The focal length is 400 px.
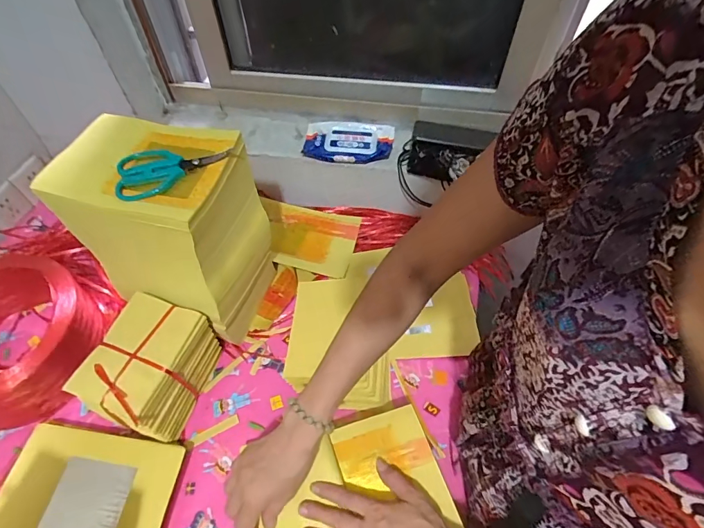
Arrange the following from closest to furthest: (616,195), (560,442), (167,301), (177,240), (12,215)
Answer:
(616,195) → (560,442) → (177,240) → (167,301) → (12,215)

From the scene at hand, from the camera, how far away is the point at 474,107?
0.711 meters

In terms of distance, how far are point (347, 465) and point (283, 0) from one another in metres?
0.865

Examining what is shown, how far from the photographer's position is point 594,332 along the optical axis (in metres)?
0.241

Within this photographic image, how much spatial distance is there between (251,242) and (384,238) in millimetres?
284

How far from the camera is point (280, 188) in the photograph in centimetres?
83.3

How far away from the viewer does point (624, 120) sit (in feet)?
0.728

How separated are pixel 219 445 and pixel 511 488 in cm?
40.5

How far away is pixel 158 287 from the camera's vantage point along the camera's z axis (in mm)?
575

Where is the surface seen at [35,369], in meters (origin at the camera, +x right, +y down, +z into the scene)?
(-0.478, 0.159, 0.562)

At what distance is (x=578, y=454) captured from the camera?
26.6 centimetres

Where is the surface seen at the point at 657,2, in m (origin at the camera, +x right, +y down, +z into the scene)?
(0.153, -0.132, 0.214)

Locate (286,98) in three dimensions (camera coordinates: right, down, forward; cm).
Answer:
(-13.5, -33.2, 79.0)

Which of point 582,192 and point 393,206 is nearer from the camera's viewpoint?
point 582,192

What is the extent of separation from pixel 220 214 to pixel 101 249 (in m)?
0.205

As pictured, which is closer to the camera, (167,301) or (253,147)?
(167,301)

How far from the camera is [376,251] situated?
76.6 centimetres

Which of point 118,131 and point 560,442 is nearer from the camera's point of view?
point 560,442

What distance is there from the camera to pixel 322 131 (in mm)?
773

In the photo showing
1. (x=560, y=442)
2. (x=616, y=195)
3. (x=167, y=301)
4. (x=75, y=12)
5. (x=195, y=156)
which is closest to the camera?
(x=616, y=195)

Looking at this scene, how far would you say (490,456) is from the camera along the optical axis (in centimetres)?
43.8

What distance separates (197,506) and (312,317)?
0.307 meters

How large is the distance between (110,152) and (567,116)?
0.536m
